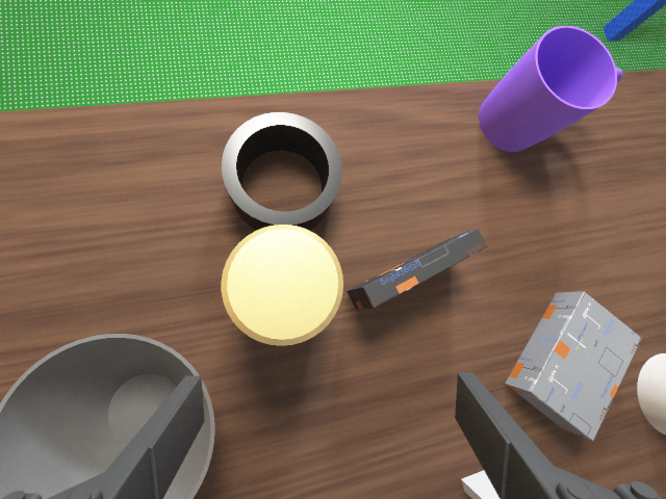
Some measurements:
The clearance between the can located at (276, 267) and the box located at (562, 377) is 8 in.
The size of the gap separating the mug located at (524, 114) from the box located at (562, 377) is 6 in.
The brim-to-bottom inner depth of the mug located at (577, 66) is 3 in.
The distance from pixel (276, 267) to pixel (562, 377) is 11 in.
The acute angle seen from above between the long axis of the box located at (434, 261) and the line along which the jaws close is 27 degrees.
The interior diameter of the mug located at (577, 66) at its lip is 3 in.
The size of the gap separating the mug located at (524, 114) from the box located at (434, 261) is 5 in.
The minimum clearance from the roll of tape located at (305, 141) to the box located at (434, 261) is 3 in.
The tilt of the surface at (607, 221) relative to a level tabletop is 0 degrees.
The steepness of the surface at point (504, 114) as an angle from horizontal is 87 degrees.
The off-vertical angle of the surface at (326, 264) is 90 degrees.
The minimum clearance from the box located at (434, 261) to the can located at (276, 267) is 1 in.
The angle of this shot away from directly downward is 13 degrees.
